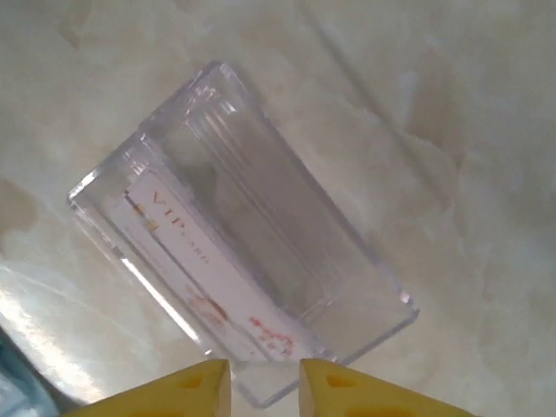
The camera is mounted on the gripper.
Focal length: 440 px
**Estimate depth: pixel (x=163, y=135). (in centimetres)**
About 18.7cm.

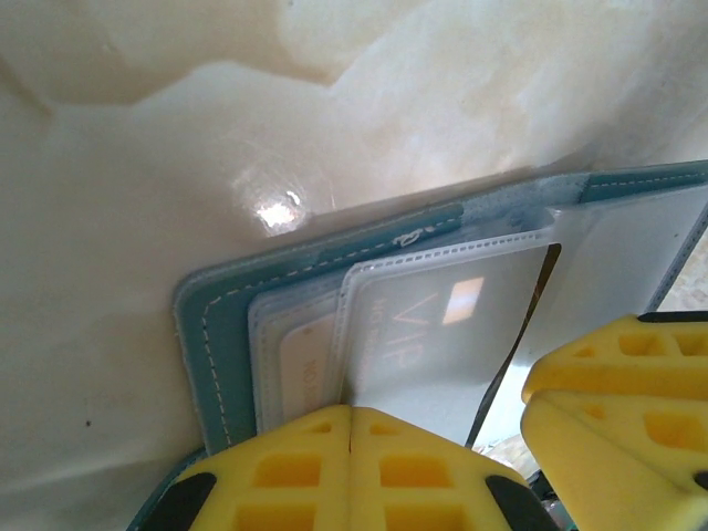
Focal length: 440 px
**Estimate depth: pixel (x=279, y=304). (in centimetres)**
About 6.9cm.

